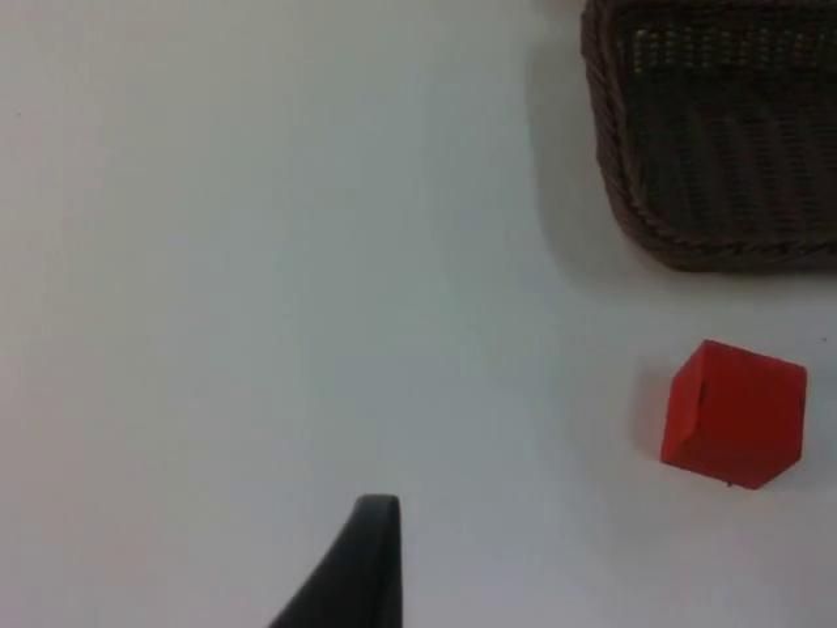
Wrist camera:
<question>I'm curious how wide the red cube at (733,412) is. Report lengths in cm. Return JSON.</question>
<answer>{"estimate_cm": 6.7}</answer>
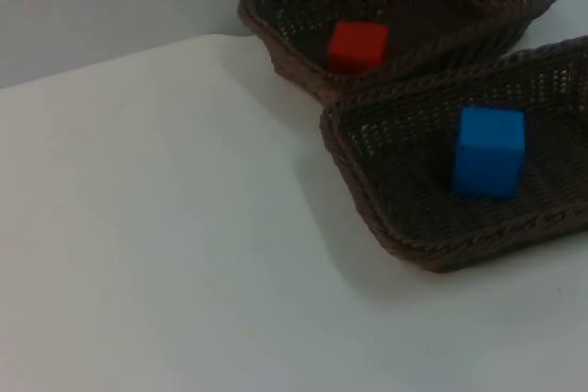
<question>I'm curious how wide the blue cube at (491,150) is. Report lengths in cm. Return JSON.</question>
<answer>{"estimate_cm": 5.1}</answer>
